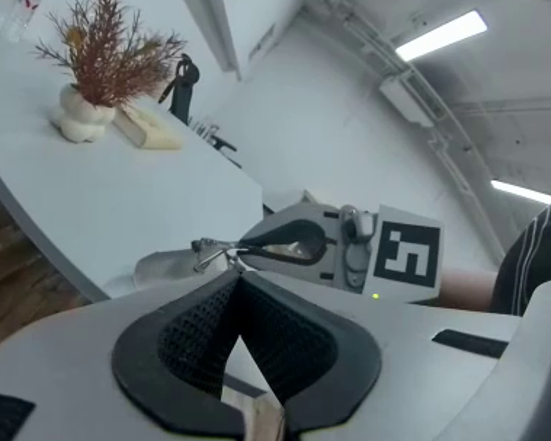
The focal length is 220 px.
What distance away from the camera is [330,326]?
0.07 m

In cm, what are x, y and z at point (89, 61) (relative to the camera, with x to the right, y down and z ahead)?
(-26.2, -21.5, 18.7)

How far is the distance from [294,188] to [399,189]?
195.9 centimetres

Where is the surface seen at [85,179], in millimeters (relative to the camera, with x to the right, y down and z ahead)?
(-270, -45, 240)

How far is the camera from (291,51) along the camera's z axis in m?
2.84

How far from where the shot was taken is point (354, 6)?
2.04 m

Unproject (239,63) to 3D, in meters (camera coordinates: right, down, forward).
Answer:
(-0.363, -1.774, 2.056)

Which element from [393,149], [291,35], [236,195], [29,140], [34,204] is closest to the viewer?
[34,204]

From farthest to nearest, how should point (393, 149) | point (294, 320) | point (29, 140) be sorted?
point (393, 149), point (29, 140), point (294, 320)

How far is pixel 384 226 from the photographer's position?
19.3 cm

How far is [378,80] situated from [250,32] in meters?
2.56

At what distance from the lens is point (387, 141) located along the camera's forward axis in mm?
3549

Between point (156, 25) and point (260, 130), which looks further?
point (260, 130)

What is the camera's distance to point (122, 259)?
22.1 cm

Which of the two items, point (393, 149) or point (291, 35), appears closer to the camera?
point (291, 35)

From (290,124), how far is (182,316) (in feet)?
11.73

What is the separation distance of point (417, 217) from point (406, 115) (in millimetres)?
4065

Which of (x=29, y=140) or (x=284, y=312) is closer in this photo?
(x=284, y=312)

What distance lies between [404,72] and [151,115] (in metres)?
3.45

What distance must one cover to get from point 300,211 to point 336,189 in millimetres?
3709

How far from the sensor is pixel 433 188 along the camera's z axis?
13.003 feet

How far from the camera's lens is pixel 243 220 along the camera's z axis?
606mm

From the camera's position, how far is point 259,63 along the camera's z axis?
112.72 inches
